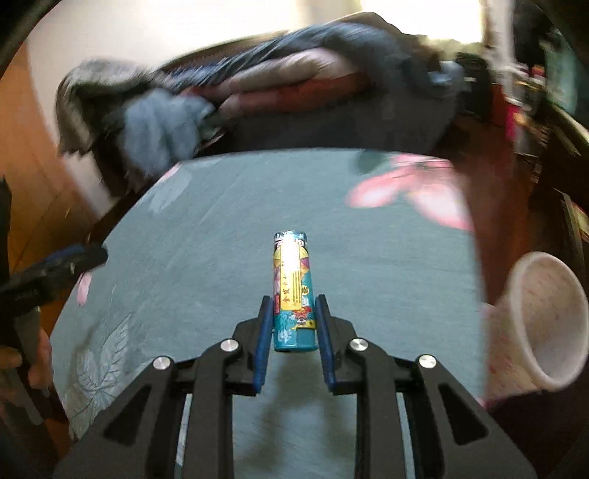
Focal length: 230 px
> Tell me if the teal flowered tablecloth located at (206, 240) is nearer to the camera than 20 centimetres.
A) No B) Yes
A) No
> Along the viewing direction, how far away is point (115, 257)?
A) 45 centimetres B) 29 centimetres
B) 29 centimetres
> Which sits in front relative to the camera, point (467, 159) or point (333, 174)?
A) point (333, 174) B) point (467, 159)
A) point (333, 174)
> Which one's nearer, point (317, 212) or point (157, 107)?
A) point (317, 212) B) point (157, 107)
A) point (317, 212)
> Find the distance between point (408, 370) and the camera.
A) 3 centimetres B) 7 centimetres
B) 7 centimetres
> i need the depth for point (161, 382)
A) 10 centimetres B) 5 centimetres
B) 5 centimetres
